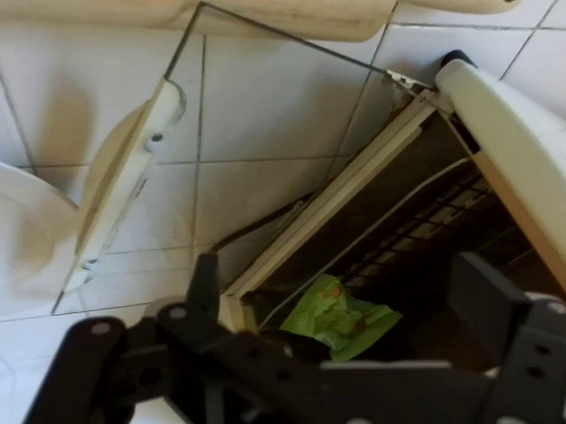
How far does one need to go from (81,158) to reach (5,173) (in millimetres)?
48

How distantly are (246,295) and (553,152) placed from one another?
0.301 metres

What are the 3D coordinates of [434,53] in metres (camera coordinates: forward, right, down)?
(0.297, 0.101, -0.106)

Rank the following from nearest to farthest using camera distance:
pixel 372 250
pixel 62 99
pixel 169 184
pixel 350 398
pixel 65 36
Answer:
pixel 350 398 < pixel 65 36 < pixel 62 99 < pixel 169 184 < pixel 372 250

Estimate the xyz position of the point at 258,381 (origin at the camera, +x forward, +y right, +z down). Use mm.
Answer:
(83, -5, 33)

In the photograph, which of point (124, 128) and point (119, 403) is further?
point (124, 128)

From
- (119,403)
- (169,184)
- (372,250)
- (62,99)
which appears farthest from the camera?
(372,250)

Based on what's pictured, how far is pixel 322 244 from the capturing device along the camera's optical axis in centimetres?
41.0

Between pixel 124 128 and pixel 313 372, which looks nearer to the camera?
pixel 313 372

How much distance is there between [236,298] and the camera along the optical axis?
44.6 centimetres

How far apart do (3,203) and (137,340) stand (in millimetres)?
246

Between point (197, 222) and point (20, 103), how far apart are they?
0.176 meters

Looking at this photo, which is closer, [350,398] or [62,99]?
[350,398]

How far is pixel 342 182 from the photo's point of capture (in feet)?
1.106

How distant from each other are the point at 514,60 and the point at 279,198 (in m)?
0.204

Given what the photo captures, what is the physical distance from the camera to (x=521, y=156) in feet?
0.807

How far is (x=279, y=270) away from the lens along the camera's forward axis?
44.2 cm

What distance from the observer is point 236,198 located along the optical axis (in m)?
0.371

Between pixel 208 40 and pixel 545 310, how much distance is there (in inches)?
8.22

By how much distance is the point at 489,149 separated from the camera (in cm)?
25.6

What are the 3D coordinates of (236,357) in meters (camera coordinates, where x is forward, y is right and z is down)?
(0.090, -0.010, 0.031)

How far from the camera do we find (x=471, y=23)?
28.5 cm

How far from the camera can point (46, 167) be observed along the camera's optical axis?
288mm
